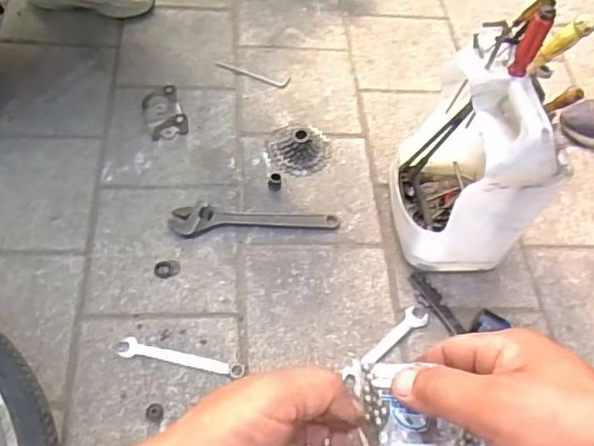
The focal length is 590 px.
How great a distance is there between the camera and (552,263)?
1.033 meters

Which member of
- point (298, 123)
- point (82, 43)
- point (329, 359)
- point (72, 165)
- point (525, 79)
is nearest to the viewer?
point (525, 79)

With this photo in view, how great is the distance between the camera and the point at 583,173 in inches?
46.48

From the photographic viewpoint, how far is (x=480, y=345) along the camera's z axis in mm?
332

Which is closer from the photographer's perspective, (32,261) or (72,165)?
(32,261)

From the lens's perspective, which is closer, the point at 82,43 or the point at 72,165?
the point at 72,165

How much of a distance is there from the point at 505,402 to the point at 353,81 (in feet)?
3.524

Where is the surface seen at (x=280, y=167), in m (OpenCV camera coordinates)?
(-0.031, -0.103, 1.093)

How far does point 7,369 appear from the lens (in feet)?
2.404

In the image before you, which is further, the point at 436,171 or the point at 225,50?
the point at 225,50

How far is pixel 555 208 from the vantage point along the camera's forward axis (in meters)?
1.119

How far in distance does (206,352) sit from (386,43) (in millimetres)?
880

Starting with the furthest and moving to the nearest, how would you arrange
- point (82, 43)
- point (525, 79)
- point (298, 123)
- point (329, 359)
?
point (82, 43)
point (298, 123)
point (329, 359)
point (525, 79)

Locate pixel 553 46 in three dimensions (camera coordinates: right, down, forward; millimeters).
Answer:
(342, -235, 798)

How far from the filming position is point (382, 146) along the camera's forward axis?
1.158 m

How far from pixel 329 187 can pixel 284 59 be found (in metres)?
0.386

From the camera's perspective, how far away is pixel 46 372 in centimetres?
81.8

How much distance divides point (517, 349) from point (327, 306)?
622 millimetres

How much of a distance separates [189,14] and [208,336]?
2.775ft

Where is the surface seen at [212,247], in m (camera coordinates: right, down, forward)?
(-0.141, 0.041, 0.970)

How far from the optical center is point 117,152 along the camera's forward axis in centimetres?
108.1

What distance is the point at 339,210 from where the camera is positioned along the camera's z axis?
1049 mm

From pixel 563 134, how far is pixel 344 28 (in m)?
0.547
